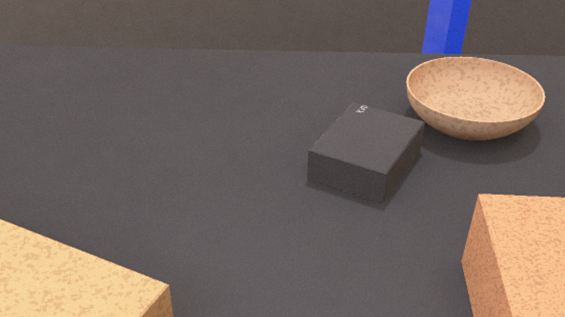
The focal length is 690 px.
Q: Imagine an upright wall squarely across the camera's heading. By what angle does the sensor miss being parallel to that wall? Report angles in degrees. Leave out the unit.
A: 34
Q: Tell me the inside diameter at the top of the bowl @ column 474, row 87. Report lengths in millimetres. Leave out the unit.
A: 82
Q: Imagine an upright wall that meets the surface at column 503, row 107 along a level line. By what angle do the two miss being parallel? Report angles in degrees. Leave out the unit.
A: 88
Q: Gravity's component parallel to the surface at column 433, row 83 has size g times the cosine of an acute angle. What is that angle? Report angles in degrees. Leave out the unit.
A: 40
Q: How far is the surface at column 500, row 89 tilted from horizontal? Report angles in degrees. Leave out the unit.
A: 48
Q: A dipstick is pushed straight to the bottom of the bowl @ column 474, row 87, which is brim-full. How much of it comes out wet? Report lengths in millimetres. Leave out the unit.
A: 19
